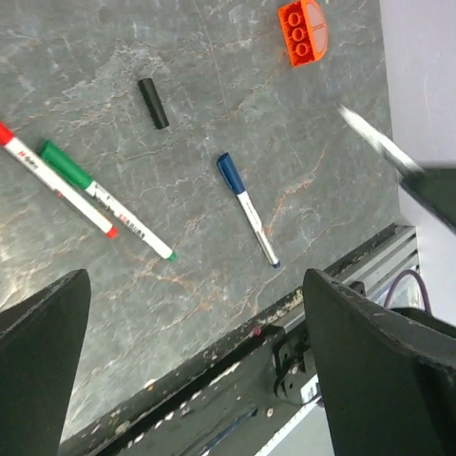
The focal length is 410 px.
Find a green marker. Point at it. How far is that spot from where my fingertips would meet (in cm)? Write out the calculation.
Where the fingertips would meet: pixel (196, 280), depth: about 14.9 cm
Green marker: pixel (57, 159), depth: about 28.3 cm
Ahead = object depth - fingertip depth = 28.3 - 14.9 = 13.4 cm
Right of the fingertips: about -9.8 cm
Down from the fingertips: about -6.7 cm
Total distance = sqrt(ahead^2 + right^2 + down^2) = sqrt(13.4^2 + (-9.8)^2 + (-6.7)^2) = 17.9 cm
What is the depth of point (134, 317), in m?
0.341
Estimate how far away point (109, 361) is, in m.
0.328
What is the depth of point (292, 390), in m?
0.474
